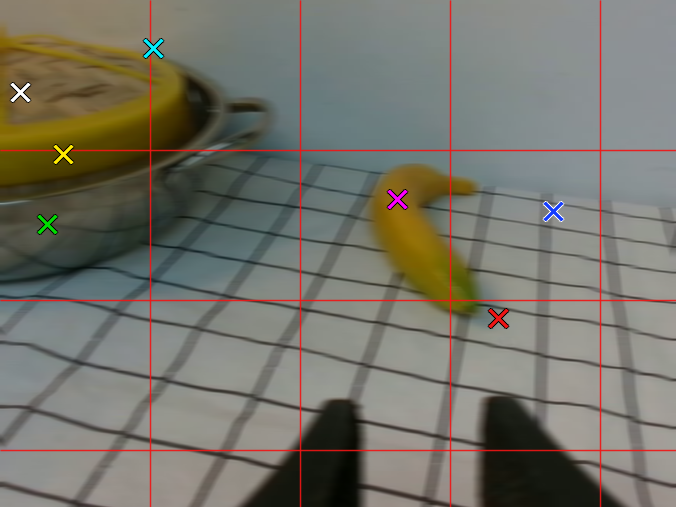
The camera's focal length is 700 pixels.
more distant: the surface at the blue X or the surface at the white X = surface at the blue X
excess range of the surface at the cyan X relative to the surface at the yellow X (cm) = 19
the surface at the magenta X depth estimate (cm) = 50
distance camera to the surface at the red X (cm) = 43
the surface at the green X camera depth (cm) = 41
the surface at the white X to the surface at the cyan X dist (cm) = 16
